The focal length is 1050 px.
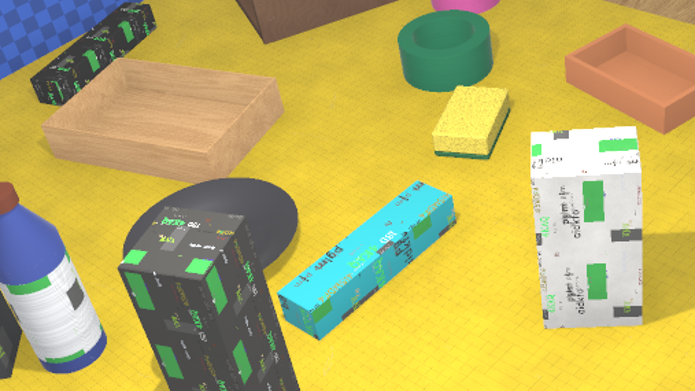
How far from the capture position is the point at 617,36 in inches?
48.46

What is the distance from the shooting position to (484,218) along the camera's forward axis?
1.060m

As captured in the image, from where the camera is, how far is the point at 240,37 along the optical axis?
1.451 meters

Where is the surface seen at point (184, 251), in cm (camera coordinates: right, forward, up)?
(-11.7, 76.4, -4.0)

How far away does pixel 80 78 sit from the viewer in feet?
4.588

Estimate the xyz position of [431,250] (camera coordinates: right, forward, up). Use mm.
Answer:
(83, 1037, -54)

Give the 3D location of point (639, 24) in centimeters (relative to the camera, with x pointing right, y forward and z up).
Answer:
(36.3, 129.9, 21.3)

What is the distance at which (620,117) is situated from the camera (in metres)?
1.153

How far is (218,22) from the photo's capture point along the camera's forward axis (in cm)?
149.7

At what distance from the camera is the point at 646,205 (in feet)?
3.383

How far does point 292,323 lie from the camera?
98.7cm

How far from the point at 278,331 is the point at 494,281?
23.6cm

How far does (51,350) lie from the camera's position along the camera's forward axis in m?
0.976
